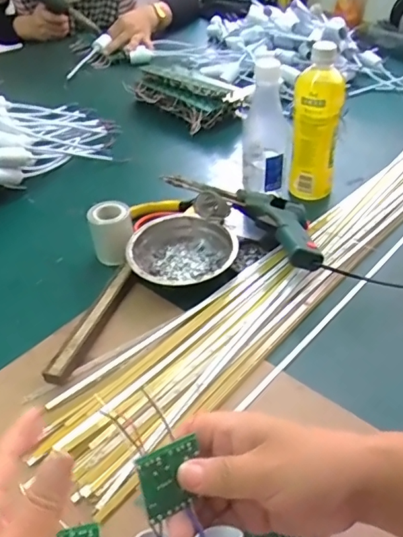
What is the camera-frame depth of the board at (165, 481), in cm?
28.6
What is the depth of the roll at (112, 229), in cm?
62.8
